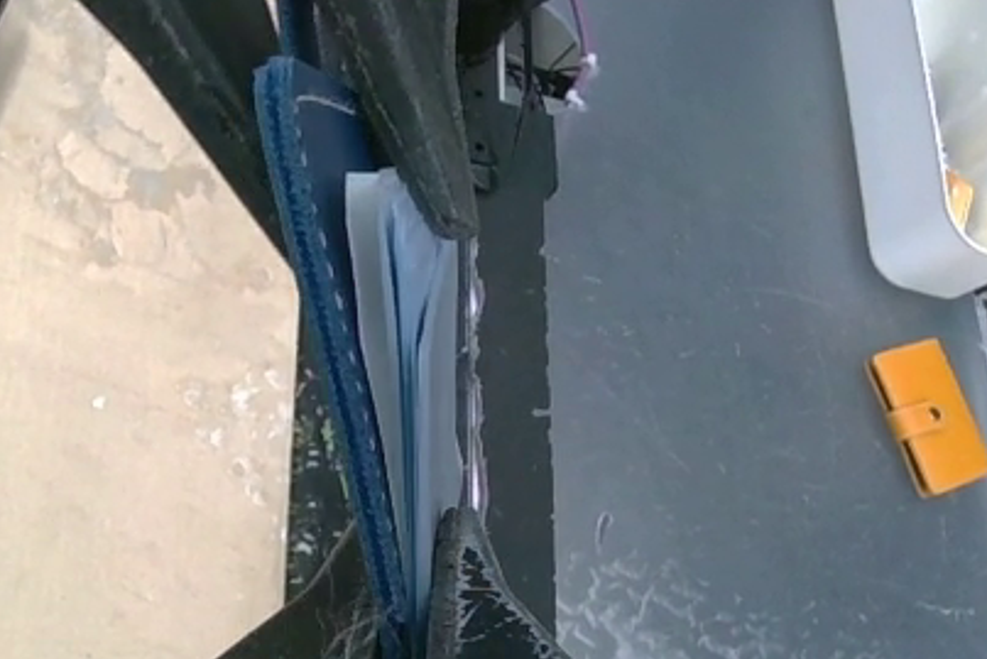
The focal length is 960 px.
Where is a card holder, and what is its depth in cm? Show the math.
Location: (931, 420)
Edges: (898, 348), (961, 486)
Size in pixels = √((961 - 898)² + (486 - 348)²) = 152 px
Real size ≈ 10.6 cm
Distance from the camera = focal length × real size / size in pixels = 960 × 10.6 / 152 = 66.9 cm
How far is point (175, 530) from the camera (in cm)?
46.1
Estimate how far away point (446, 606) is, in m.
0.102
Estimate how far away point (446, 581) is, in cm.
11.0
